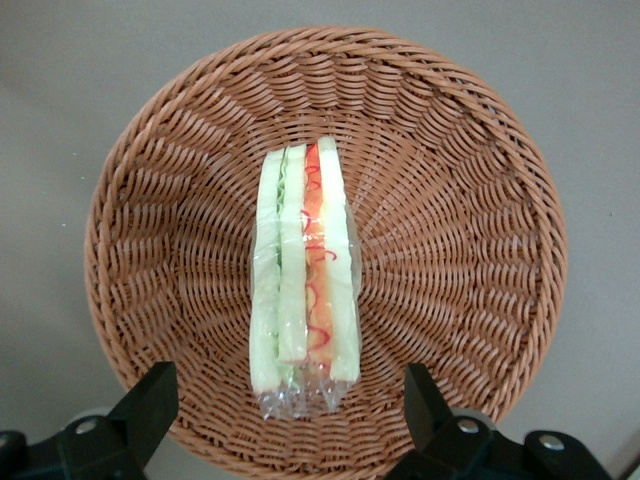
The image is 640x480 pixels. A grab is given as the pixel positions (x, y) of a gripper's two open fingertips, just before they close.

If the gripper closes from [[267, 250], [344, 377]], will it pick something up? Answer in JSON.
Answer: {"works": false, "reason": "slips"}

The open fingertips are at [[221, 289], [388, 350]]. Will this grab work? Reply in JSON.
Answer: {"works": true}

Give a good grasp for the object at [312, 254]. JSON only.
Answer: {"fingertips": [[224, 299], [384, 303]]}

